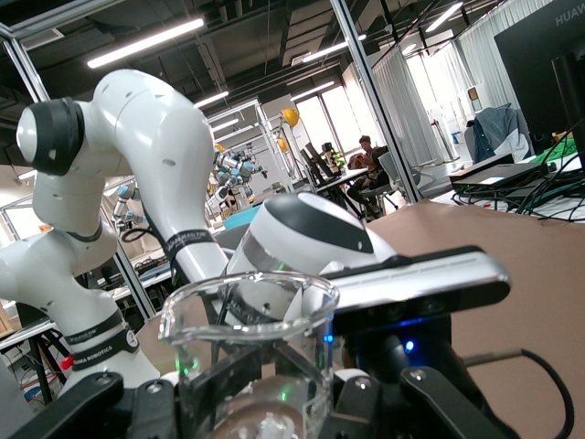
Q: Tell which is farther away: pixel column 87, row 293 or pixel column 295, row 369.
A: That would be pixel column 87, row 293.
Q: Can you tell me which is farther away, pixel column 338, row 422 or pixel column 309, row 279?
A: Looks like pixel column 309, row 279.
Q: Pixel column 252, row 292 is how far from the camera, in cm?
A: Depth: 14.1 centimeters.
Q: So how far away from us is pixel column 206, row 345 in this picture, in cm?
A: Pixel column 206, row 345 sits about 9.7 centimeters away.
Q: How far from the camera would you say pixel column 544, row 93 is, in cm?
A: Roughly 93.8 centimeters from the viewpoint.
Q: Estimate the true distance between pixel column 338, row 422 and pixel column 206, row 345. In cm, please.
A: Approximately 4.1 centimeters.
